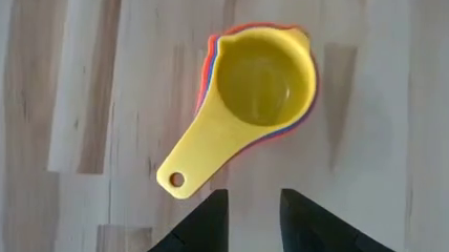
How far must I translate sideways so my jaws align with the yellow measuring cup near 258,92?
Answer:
0.014 m to the right
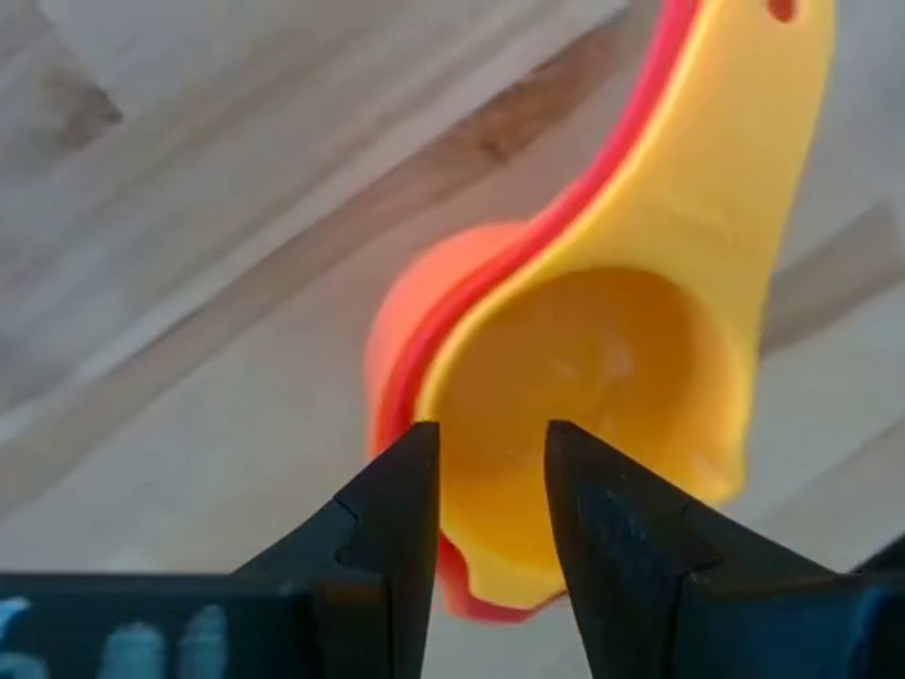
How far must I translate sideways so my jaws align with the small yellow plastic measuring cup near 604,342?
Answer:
0.025 m to the right
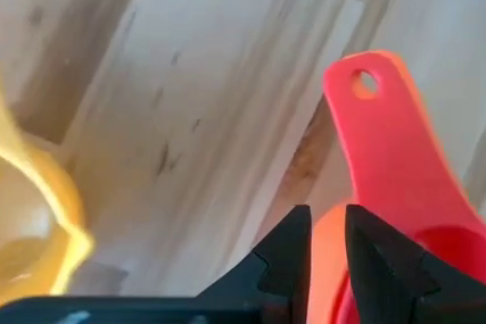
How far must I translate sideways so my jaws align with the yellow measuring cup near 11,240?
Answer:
0.121 m to the left
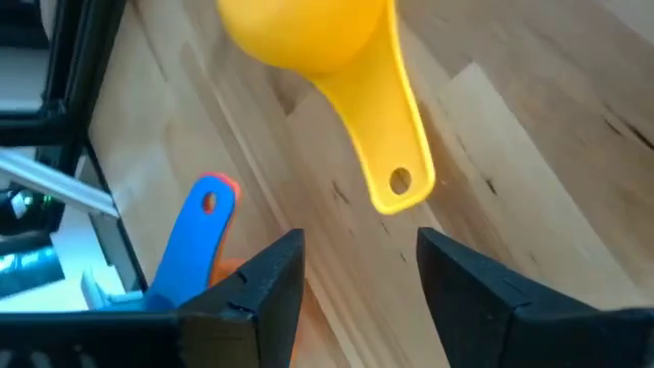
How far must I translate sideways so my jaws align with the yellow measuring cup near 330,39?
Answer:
0.012 m to the left
